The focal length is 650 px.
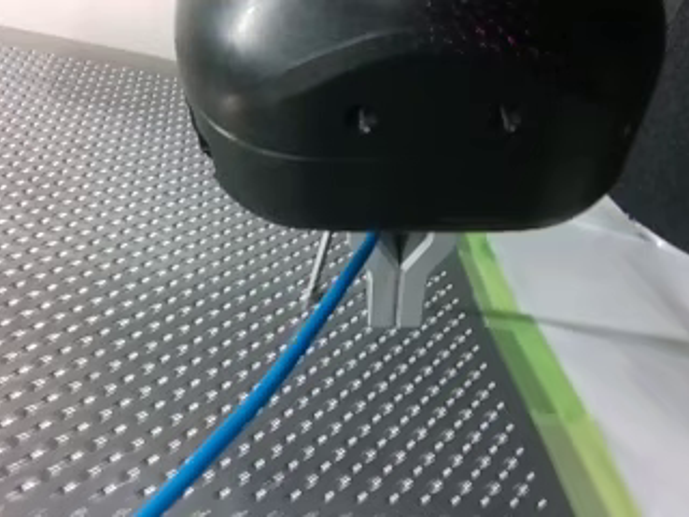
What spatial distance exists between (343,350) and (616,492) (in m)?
0.208

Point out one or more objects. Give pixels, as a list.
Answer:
- cable (250,406)

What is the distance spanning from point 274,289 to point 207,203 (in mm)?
129

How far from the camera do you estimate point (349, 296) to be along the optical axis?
0.537 metres

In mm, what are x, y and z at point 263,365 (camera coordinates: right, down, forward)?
(-55, 73, 446)

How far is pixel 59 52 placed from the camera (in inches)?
31.01

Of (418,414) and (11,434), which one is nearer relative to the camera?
(11,434)

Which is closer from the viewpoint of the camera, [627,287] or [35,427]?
[35,427]

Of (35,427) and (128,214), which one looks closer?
(35,427)

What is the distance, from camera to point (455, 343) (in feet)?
1.711

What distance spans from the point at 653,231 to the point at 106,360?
0.741m

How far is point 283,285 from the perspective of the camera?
526mm

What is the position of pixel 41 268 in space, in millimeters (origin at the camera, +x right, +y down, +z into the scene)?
(-216, 7, 470)

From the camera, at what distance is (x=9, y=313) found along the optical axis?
42.7cm

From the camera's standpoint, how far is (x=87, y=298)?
456 millimetres

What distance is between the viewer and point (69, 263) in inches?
19.04

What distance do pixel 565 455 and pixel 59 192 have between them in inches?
17.60

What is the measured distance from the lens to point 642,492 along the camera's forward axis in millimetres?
441
